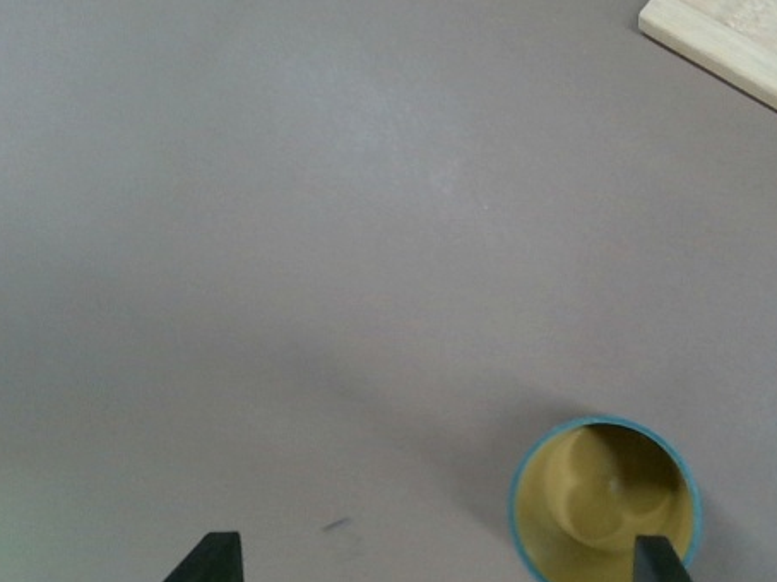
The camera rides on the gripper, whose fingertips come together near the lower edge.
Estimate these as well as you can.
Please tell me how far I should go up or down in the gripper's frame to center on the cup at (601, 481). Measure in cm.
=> Down: 4.8 cm
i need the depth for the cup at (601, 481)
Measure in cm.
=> 38.0 cm
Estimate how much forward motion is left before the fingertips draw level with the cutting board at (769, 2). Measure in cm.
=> 23.7 cm
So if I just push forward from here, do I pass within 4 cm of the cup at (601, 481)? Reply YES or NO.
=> NO
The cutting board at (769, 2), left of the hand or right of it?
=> Right
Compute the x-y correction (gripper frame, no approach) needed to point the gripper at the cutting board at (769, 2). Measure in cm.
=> Right: 17.7 cm / up: 22.7 cm
